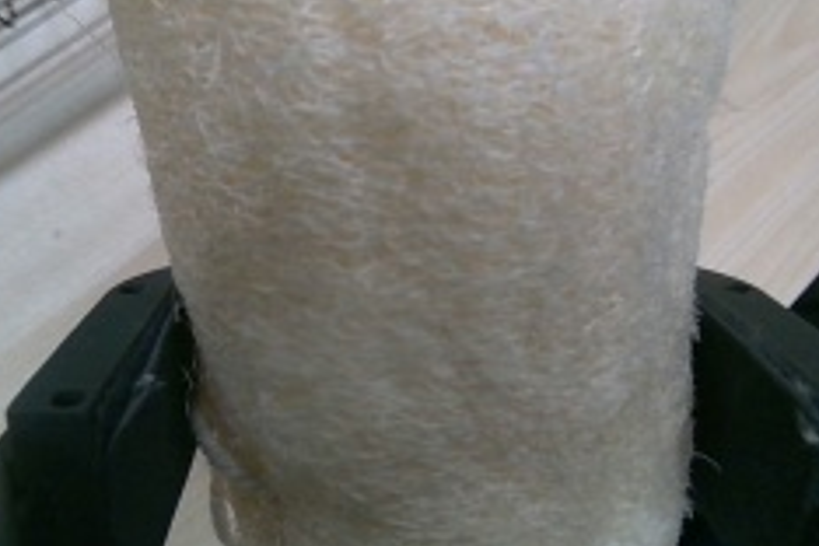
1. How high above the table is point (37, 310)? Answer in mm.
0 mm.
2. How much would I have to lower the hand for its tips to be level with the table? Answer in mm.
91 mm.
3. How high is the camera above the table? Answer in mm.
194 mm.
